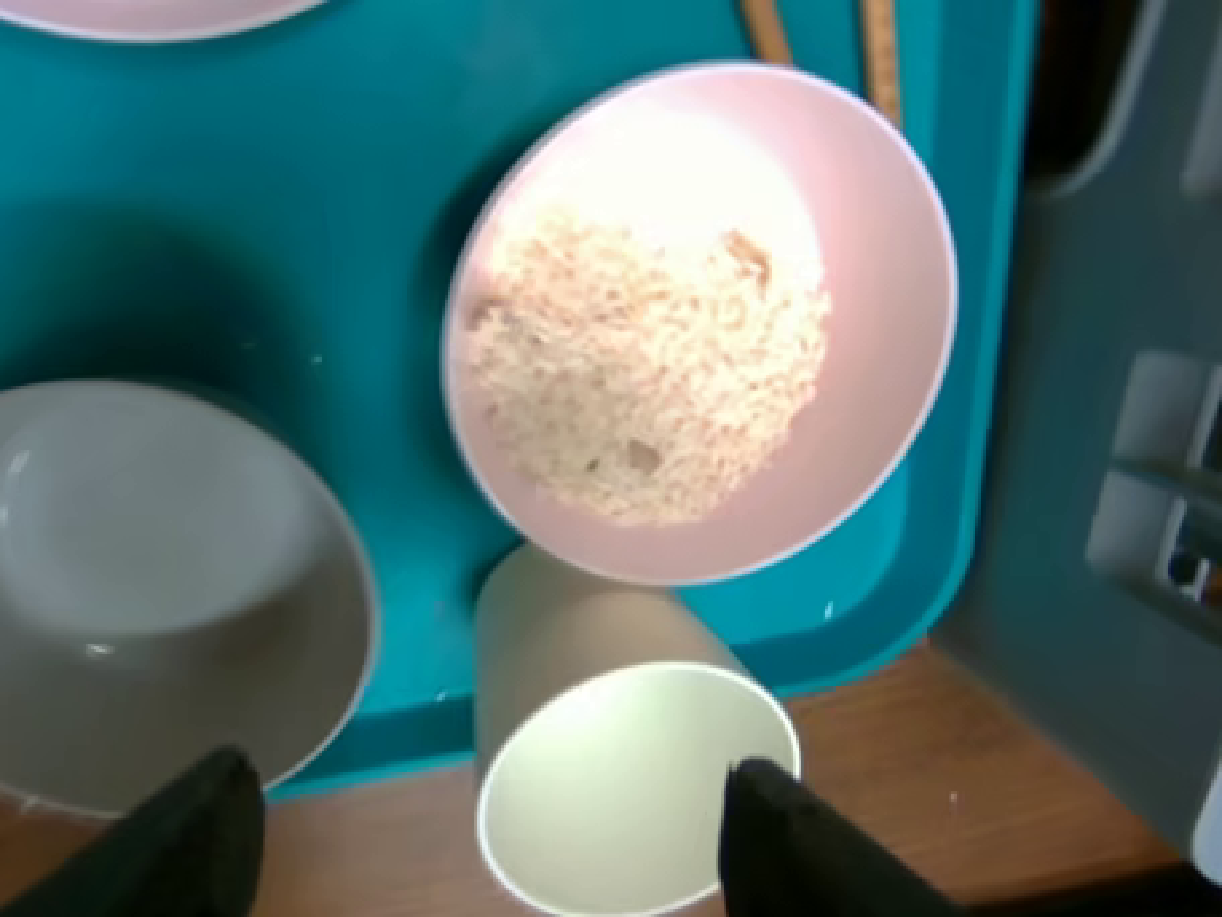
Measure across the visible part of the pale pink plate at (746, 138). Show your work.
Real size ≈ 12.4 cm
Edge pixels: (700, 65), (700, 580)
Size in the image = 580 − 65 = 515 px
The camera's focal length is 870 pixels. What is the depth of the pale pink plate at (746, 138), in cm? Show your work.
Distance from the camera = focal length × real size / size in the image = 870 × 12.4 / 515 = 20.9 cm
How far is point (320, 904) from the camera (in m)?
0.318
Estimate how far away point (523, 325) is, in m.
0.217
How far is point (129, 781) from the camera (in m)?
0.235
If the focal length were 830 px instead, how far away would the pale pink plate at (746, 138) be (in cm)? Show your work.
Distance from the camera = focal length × real size / size in the image = 830 × 12.4 / 515 = 20.0 cm
